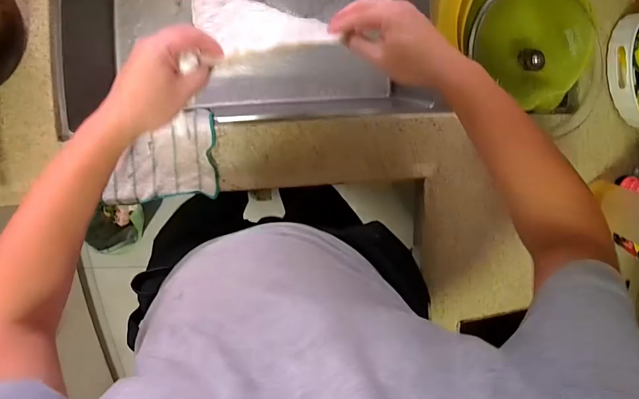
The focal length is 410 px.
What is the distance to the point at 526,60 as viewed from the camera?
52.0cm

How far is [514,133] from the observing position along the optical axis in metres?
0.343

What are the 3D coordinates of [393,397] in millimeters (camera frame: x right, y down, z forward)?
(46, 122, 227)

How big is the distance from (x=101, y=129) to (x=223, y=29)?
0.201m

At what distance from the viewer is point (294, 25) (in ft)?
1.430

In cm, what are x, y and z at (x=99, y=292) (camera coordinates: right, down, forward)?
(-80.4, 35.2, 131.5)

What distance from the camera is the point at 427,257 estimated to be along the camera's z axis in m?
0.602

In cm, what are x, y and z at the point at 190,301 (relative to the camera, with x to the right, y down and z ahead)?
(-10.7, 8.6, 32.2)

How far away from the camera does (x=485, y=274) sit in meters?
0.625

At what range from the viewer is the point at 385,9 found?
36.3cm

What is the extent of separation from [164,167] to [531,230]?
1.479 feet

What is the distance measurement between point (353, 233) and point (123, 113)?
0.977 ft

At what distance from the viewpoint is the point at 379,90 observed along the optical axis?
73.8 centimetres

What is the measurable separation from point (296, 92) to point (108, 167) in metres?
0.476

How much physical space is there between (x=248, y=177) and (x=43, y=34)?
37.0 cm

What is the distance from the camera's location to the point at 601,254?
0.319 m

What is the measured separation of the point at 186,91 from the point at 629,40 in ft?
2.188

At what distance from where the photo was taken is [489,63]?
2.030 ft
